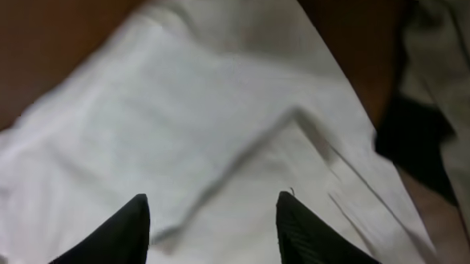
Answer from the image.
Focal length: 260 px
**Is the white cloth at (216, 62) within a radius of 20 cm around the gripper fingertips?**
Yep.

